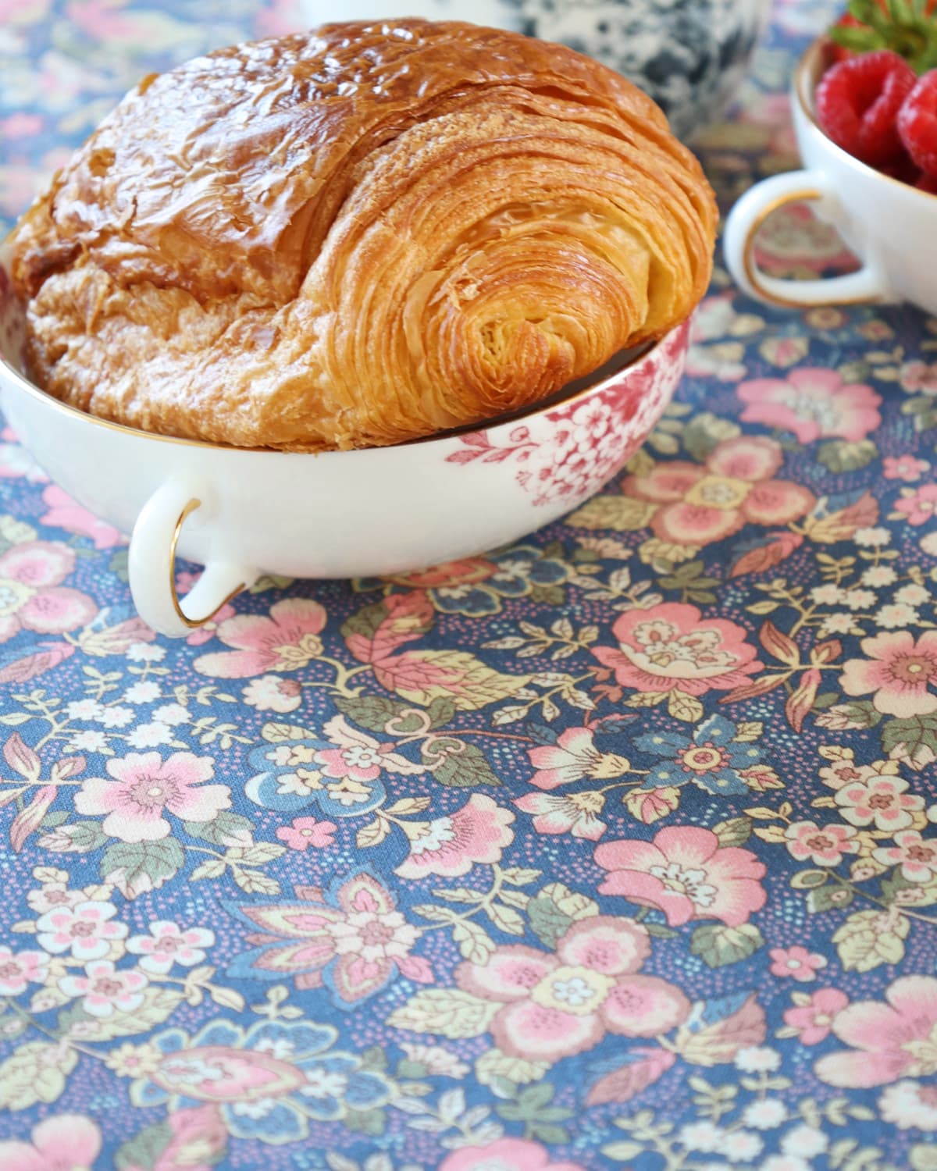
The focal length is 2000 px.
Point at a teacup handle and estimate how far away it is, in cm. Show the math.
Location: (777, 285)
Endpoints: (739, 199), (857, 304)
Apparent span = √((857 - 739)² + (304 - 199)²) = 158 px
Real span ≈ 3.2 cm
Distance from the camera = focal length × real span / apparent span = 2000 × 3.2 / 158 = 40.5 cm
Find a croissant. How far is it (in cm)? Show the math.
Location: (358, 236)
Endpoints: (18, 288), (709, 189)
Apparent span = √((709 - 18)² + (288 - 189)²) = 698 px
Real span ≈ 11.5 cm
Distance from the camera = focal length × real span / apparent span = 2000 × 11.5 / 698 = 33.0 cm
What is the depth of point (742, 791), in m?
0.32
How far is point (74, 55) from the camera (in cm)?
54.4
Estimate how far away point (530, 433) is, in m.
0.33
